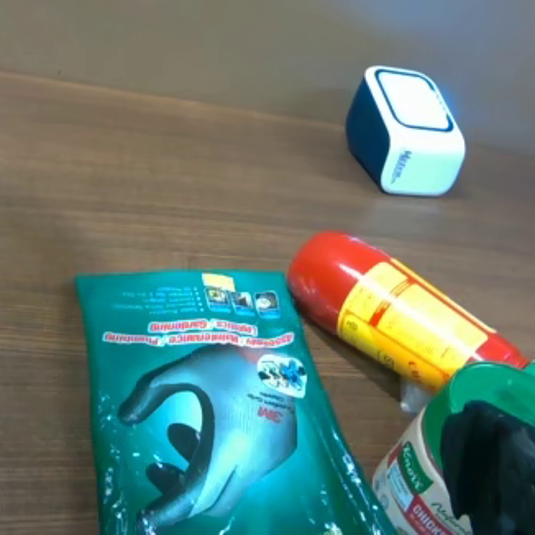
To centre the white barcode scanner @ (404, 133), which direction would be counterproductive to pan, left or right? Left
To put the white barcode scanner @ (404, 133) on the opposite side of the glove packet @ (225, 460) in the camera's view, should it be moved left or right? Left
